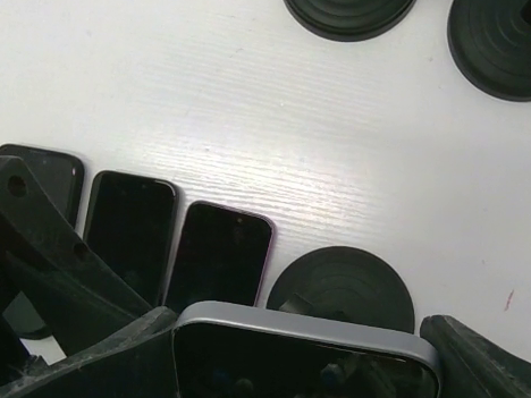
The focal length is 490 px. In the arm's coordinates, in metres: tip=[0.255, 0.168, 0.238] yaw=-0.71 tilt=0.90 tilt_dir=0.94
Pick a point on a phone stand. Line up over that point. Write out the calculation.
Phone stand: pixel (524, 30)
Where the gripper would land: (303, 317)
Offset right in the picture ≈ 0.137 m
Offset up in the picture ≈ 0.192 m
Picture right, in the arm's axes = (cos(yaw), sin(yaw)) = (cos(-0.71), sin(-0.71)) = (0.758, -0.652)
Picture up, in the arm's axes = (-sin(yaw), cos(yaw)) = (0.652, 0.758)
Move = offset right · picture right + offset up · picture up = 0.137 · (0.758, -0.652) + 0.192 · (0.652, 0.758) = (0.229, 0.056) m
Goal = tip + move = (0.255, 0.168) + (0.229, 0.056) = (0.484, 0.224) m
Distance to move = √(0.229² + 0.056²) = 0.236 m
Lined up before moving (within 0.02 m)? 0.236 ≥ 0.02, so no
